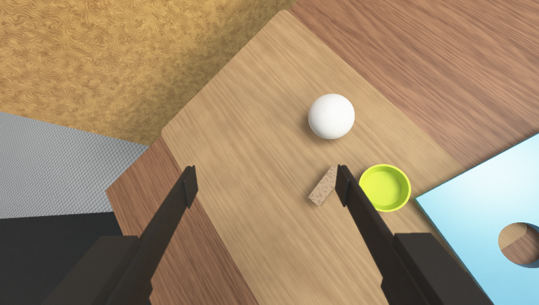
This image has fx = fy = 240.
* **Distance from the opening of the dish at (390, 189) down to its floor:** 1.0 in
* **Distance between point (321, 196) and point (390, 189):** 3.9 in
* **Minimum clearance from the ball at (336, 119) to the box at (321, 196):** 1.5 in
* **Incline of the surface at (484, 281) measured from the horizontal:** 0 degrees
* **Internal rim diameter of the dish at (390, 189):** 2.3 in
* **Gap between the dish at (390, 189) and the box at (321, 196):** 0.8 in
